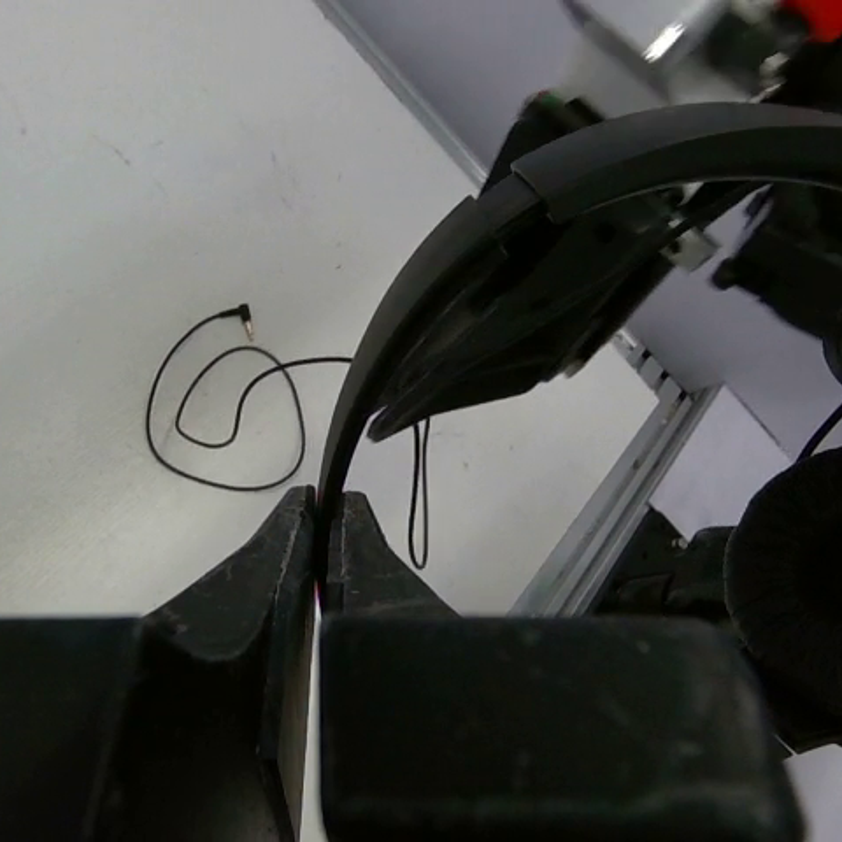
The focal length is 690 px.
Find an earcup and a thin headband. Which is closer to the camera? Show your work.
Earcup: pixel (832, 581), depth ≈ 16.2 cm
Thin headband: pixel (393, 316), depth ≈ 11.1 cm
Depths: 11.1 < 16.2
Answer: thin headband
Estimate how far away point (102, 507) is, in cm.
44.8
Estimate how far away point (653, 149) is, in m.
0.094
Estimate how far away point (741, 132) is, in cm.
9.3
